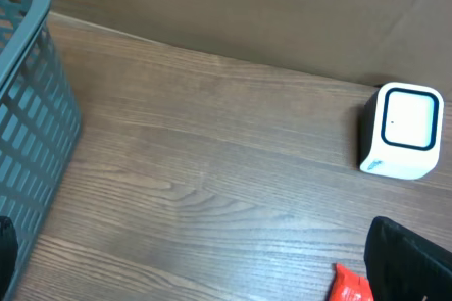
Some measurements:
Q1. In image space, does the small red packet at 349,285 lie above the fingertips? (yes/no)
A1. no

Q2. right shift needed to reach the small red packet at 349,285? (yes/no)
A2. yes

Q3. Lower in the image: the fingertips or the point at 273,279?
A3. the point at 273,279

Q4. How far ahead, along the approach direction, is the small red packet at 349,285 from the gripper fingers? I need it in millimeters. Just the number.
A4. 224

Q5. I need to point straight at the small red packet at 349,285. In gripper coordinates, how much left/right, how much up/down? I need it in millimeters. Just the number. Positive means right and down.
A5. (217, 319)

